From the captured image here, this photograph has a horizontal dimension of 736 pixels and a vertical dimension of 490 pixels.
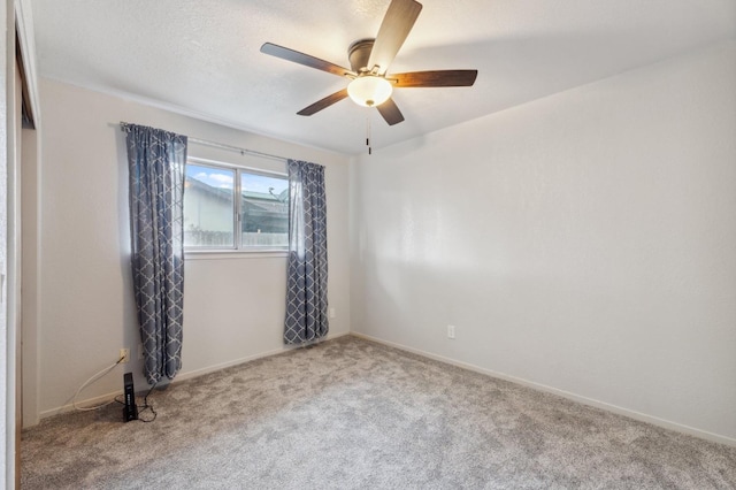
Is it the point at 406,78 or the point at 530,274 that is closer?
the point at 406,78

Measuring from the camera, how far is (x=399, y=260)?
3.59m

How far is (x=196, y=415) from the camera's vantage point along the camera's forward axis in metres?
2.21

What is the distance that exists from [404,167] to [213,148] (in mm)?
1906

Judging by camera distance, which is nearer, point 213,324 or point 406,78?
point 406,78

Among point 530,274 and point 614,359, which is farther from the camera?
point 530,274

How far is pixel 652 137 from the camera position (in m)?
2.09

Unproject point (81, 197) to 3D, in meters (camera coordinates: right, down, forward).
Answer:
(-2.05, -0.34, 2.32)

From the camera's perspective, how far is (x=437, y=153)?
3238 millimetres

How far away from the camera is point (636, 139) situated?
2.15 m

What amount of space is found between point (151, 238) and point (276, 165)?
1.45m

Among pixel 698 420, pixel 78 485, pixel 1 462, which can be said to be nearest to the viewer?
pixel 1 462

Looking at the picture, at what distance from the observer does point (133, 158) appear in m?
2.48

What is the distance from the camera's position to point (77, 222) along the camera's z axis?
231 cm

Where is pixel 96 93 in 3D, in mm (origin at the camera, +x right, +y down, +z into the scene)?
(-1996, -1110, 2385)

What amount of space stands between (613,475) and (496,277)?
58.8 inches

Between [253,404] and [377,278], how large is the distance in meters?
1.91

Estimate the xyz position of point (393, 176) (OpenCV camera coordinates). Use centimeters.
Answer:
(29, -77, 364)

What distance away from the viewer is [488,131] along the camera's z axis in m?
2.87

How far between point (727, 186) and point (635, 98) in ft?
2.49

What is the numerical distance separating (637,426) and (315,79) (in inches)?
122

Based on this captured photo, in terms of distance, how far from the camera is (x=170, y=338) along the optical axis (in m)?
2.60

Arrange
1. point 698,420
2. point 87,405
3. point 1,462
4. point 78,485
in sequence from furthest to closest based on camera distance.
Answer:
point 87,405 > point 698,420 > point 78,485 > point 1,462
